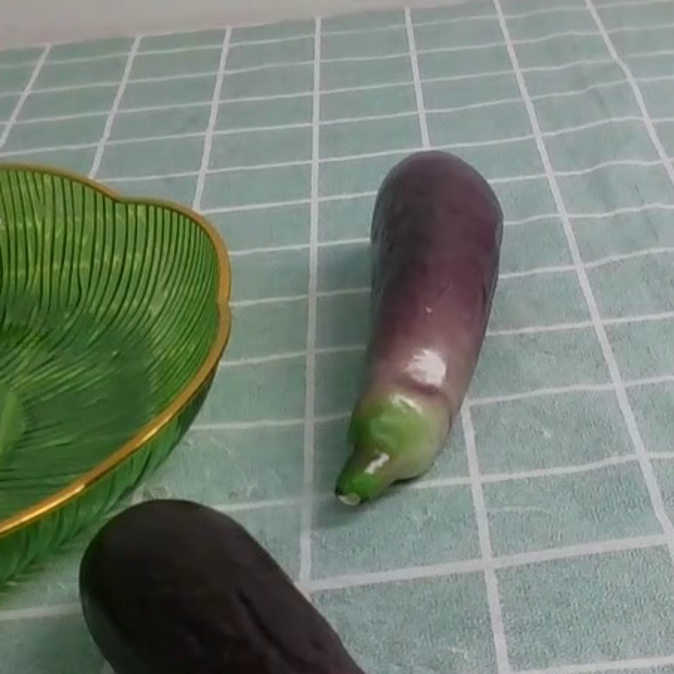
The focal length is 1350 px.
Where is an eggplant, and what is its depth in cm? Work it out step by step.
Location: (439, 208)
Edge pixels: (371, 324), (481, 339)
Size in the image = sqrt((481 - 371)**2 + (339 - 324)**2) = 111 px
True size ~ 3.4 cm
Depth = focal length * true size / size in the image = 1350 * 3.4 / 111 = 41.4 cm
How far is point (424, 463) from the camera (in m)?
0.38
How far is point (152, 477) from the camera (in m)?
0.40
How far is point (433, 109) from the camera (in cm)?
62.9
